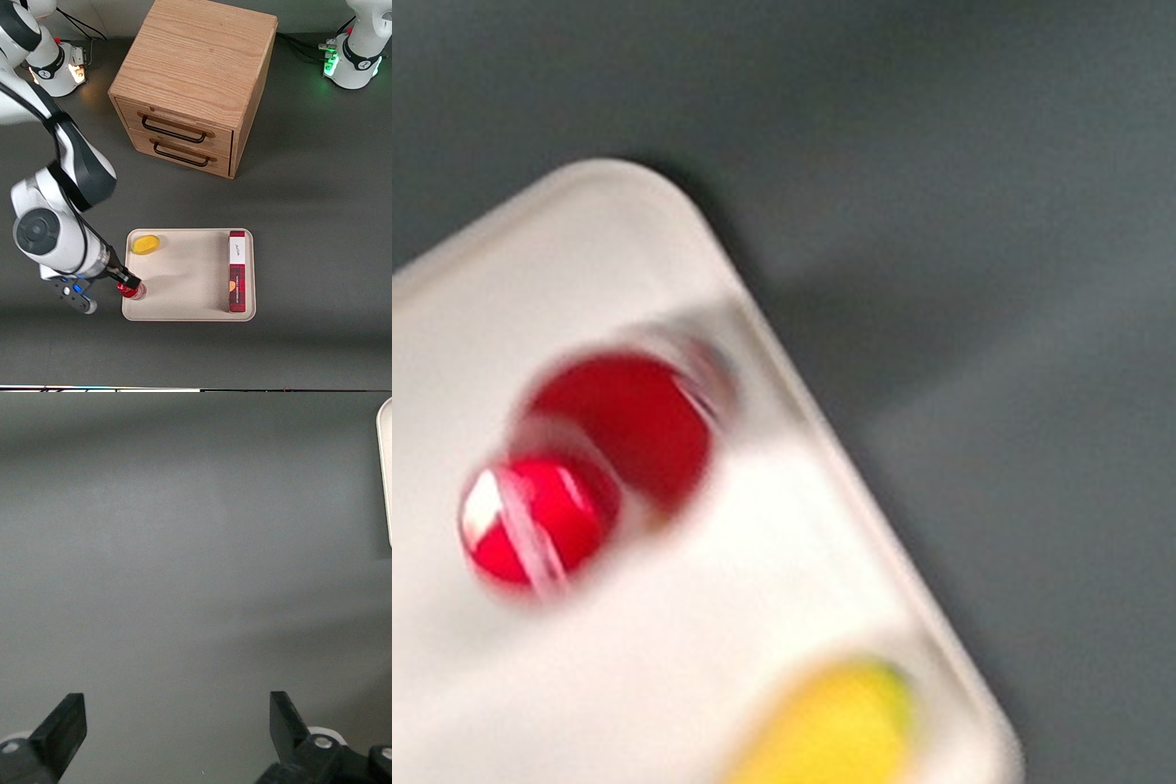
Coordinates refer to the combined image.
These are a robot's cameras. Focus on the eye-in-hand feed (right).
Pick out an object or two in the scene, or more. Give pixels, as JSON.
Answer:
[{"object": "red bottle", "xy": [586, 473]}]

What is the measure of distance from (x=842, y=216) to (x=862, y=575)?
0.122 meters

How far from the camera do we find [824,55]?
1.190 ft

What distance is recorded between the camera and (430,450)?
0.375 m

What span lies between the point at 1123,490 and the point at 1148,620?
0.157ft

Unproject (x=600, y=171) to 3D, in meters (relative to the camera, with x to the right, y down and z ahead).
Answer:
(-0.061, -0.073, 0.365)

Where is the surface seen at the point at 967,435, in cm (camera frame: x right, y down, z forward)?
(6.2, 1.5, 37.6)

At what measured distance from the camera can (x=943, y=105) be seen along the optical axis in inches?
14.35

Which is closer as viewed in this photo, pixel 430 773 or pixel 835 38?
pixel 835 38

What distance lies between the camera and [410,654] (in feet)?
1.257

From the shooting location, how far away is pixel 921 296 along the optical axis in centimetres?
37.1

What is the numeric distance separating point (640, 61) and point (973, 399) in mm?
157

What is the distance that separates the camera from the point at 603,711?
0.385 m

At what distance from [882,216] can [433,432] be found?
170mm

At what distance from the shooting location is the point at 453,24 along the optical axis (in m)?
0.361

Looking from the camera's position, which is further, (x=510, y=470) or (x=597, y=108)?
(x=597, y=108)

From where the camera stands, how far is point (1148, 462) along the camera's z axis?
1.238 feet
